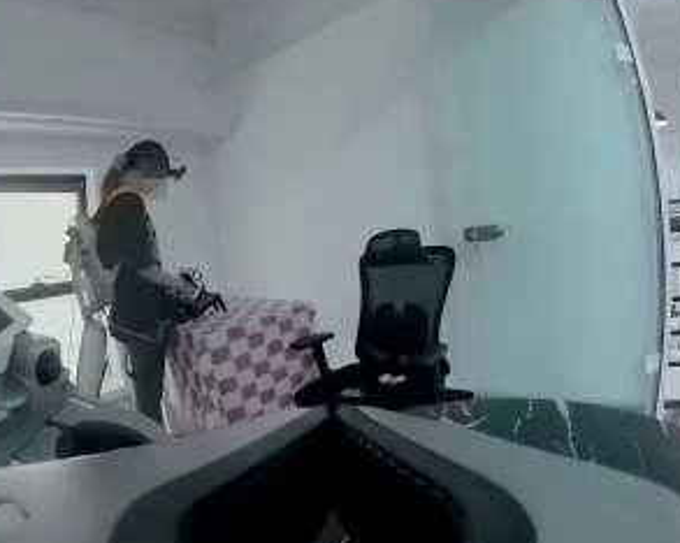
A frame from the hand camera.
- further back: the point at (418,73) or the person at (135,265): the point at (418,73)
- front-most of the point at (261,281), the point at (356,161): the point at (356,161)
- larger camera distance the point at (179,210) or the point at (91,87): the point at (179,210)
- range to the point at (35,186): 2.2m
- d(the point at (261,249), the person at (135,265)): 1.4m
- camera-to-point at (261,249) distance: 2.8m
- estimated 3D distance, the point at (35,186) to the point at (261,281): 2.0m
